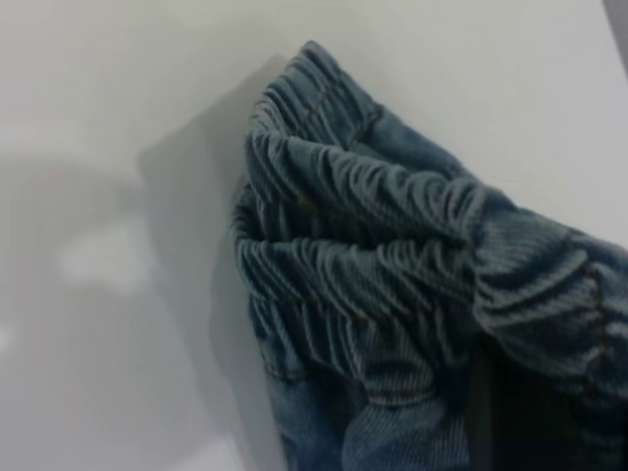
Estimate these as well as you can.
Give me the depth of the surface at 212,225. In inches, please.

9.6 in

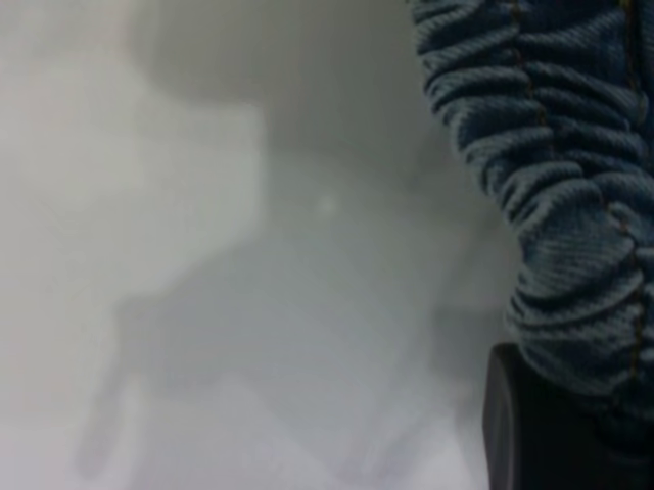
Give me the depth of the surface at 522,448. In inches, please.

3.5 in

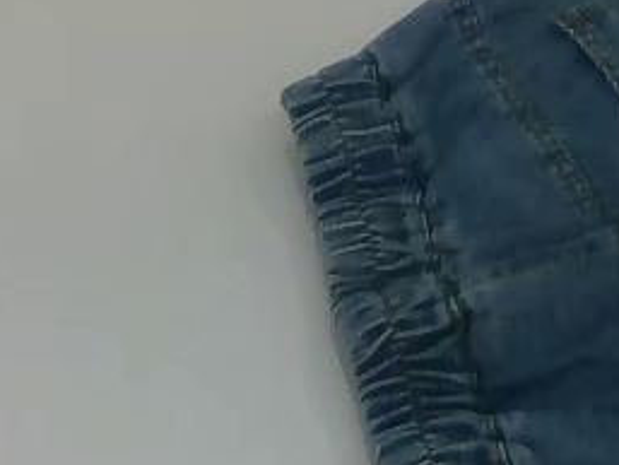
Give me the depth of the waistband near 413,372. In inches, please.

20.3 in

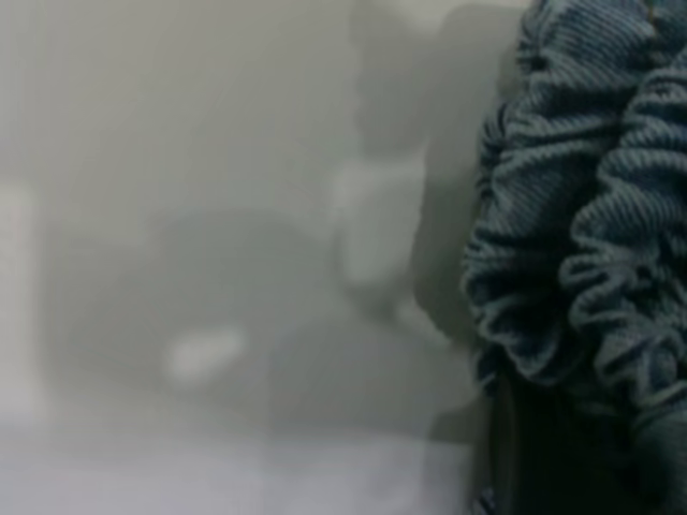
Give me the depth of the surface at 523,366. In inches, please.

4.3 in

